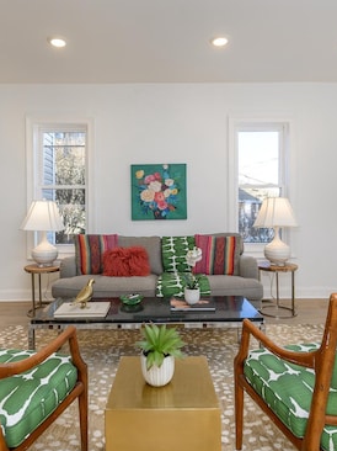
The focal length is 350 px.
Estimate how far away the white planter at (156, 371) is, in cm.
134.6
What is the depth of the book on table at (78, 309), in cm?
242.4
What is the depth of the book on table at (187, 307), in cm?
252.7
